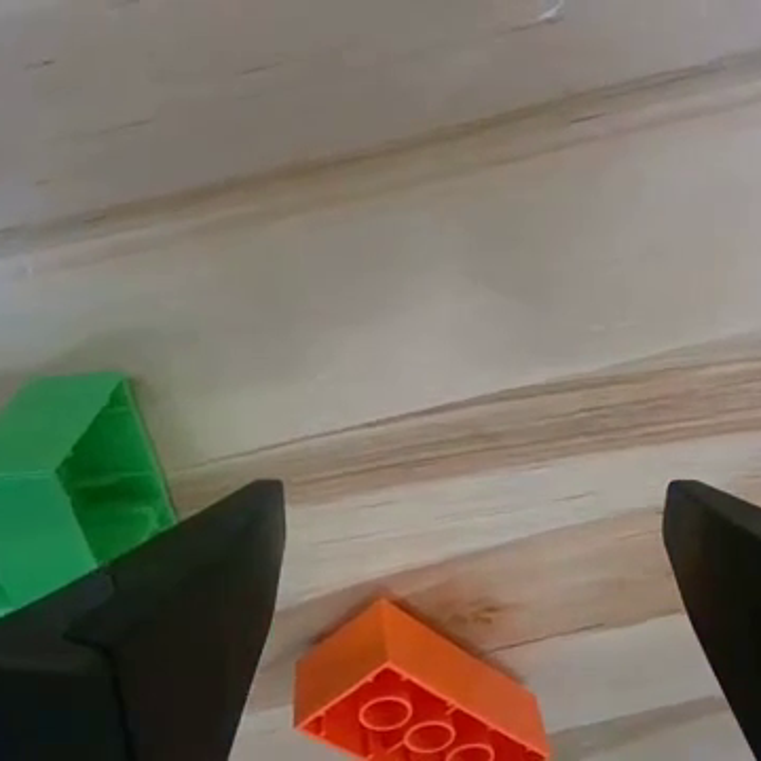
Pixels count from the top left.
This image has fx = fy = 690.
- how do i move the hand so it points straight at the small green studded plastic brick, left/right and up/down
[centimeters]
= left by 7.2 and up by 0.2
